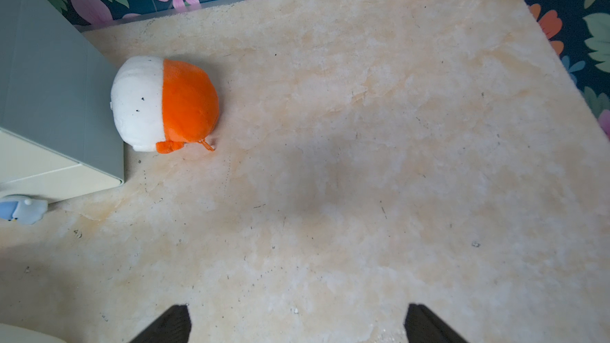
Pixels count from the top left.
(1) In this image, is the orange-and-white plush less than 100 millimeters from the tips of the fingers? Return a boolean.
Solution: False
